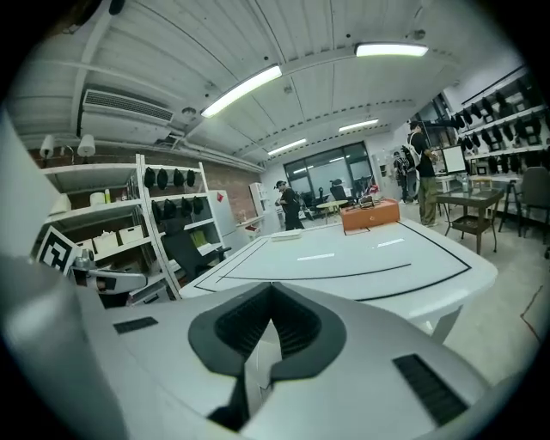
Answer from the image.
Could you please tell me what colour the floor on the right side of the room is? White or light grey
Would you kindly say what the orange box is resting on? The orange box is on the white table.
The orange box at pixel (369,215) and the spot at (391,250): which of them is farther from the lens? the orange box at pixel (369,215)
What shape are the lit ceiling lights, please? The ceiling lights are long, narrow rectangles.
Determine whether the spot at (383,240) or the spot at (265,150) is closer to the camera. the spot at (383,240)
Does the spot at (320,283) lie beyond 5.9 inches of the camera? yes
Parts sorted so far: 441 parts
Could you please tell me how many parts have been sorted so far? 441 parts
Which lies at the greater depth: the spot at (254,105) or the spot at (330,238)? the spot at (254,105)
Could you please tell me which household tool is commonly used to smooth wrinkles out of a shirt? An iron
